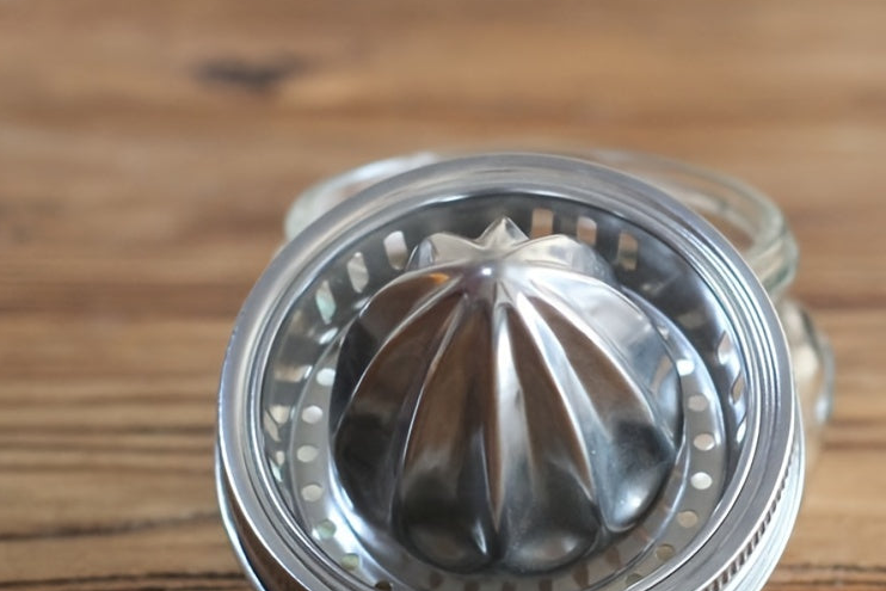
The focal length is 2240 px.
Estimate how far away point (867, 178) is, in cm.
47.4
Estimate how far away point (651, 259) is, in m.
0.348
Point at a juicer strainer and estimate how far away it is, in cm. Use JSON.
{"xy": [518, 425], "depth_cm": 33.5}
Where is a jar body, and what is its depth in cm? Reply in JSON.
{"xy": [701, 197], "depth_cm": 39.1}
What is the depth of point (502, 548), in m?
0.333
